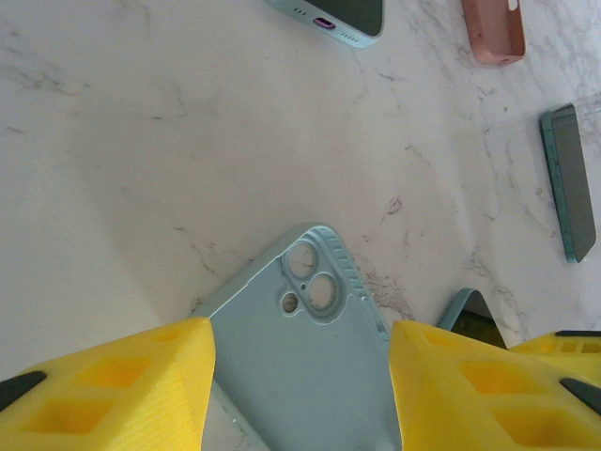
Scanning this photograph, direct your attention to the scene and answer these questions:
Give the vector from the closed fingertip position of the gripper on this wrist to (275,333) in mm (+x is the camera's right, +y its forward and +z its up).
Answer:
(-10, 47, -13)

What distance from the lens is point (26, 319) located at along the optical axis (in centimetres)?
9.8

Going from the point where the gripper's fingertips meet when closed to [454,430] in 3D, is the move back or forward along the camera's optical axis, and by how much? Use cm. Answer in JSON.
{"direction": "back", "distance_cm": 3.9}

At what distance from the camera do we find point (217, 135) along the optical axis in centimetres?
13.6

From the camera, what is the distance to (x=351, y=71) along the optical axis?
0.183 metres

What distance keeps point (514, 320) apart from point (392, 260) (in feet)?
0.481

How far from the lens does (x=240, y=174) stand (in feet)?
0.462

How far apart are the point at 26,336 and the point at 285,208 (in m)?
0.094

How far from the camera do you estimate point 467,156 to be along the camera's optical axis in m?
0.247

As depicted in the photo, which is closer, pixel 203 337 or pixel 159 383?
pixel 159 383

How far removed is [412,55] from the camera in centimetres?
21.6

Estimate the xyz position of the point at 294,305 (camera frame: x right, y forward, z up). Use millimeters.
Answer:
(-2, 149, -33)

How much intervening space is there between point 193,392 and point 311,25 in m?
0.157

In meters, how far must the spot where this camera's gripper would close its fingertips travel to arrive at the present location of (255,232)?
0.057

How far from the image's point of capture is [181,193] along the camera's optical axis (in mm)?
126

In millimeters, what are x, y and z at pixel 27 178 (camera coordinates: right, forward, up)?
(-75, 100, 12)

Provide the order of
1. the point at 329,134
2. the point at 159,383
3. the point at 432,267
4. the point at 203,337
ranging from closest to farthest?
1. the point at 159,383
2. the point at 203,337
3. the point at 329,134
4. the point at 432,267

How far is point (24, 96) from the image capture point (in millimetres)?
101

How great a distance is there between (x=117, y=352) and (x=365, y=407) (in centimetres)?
13.4

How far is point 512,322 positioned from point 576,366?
55mm

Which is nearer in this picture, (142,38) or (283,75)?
(142,38)

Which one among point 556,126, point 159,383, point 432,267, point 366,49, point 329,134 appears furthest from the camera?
point 556,126

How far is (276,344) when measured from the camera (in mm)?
143

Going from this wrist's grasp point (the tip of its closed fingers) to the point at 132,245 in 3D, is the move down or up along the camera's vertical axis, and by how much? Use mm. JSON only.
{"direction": "up", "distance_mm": 23}

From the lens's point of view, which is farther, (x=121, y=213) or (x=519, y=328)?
(x=519, y=328)

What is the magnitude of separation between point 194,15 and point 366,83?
92 mm

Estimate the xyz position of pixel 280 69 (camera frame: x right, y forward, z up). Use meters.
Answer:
(-0.008, 0.156, 0.065)
